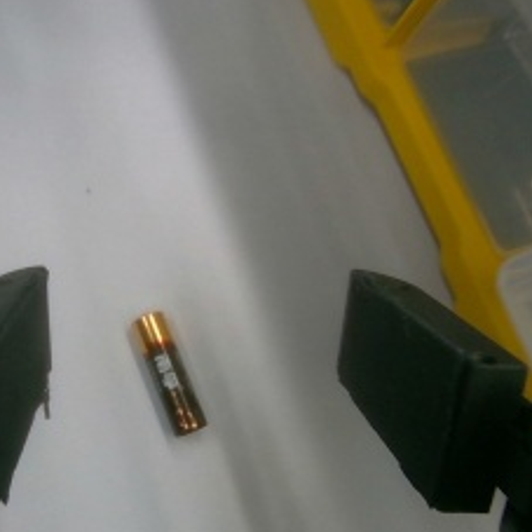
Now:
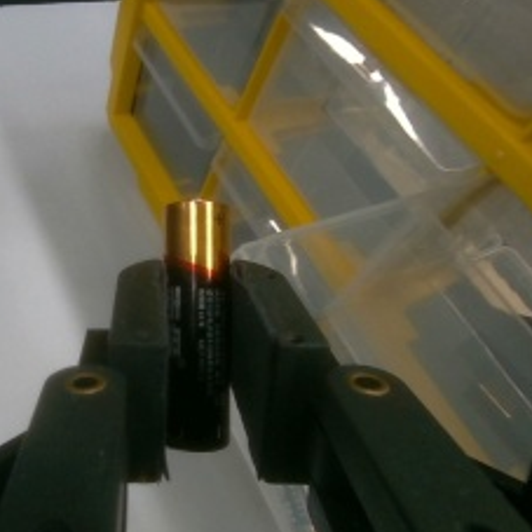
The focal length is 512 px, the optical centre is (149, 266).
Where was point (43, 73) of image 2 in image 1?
out of view
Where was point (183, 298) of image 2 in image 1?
moved
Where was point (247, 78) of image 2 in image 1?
out of view
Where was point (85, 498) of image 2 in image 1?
on the gripper
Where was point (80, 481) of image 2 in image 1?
on the gripper
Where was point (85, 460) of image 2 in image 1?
on the gripper
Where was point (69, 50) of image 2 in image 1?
out of view
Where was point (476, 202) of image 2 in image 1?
out of view
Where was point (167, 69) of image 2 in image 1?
out of view
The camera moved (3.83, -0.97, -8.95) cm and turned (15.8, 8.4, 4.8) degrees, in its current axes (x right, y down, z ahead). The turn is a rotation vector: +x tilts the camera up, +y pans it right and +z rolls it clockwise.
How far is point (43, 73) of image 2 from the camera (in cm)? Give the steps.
Same point in image 1: out of view, so can't triangulate
Estimated depth: about 45.8 cm
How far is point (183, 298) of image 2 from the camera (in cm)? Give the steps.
Same point in image 1: it moved, so can't triangulate
Estimated depth: about 9.7 cm
